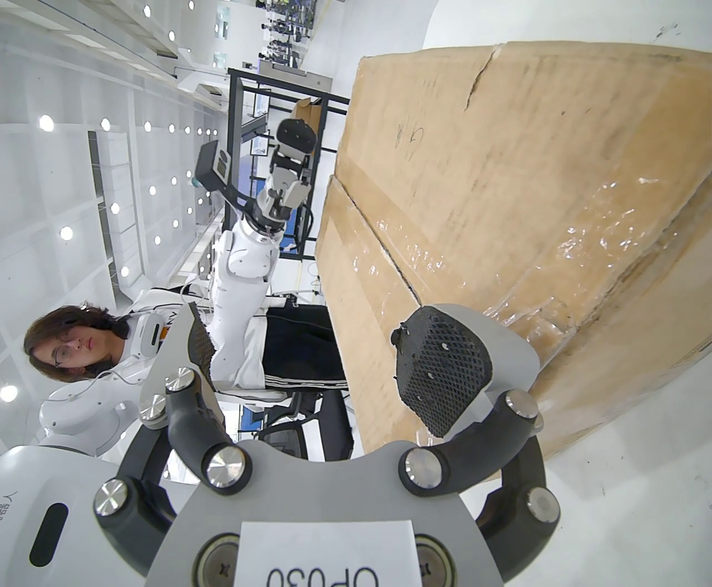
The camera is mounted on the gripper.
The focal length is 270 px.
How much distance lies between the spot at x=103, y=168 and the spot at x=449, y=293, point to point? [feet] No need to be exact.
15 ft
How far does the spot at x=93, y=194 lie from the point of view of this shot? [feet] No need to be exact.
10 ft
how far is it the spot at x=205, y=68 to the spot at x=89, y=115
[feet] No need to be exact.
7 ft
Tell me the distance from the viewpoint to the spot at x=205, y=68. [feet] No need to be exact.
14 ft
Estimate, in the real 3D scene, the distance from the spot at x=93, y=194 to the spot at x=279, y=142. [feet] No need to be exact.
13 ft
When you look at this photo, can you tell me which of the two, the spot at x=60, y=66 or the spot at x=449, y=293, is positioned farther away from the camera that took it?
the spot at x=60, y=66
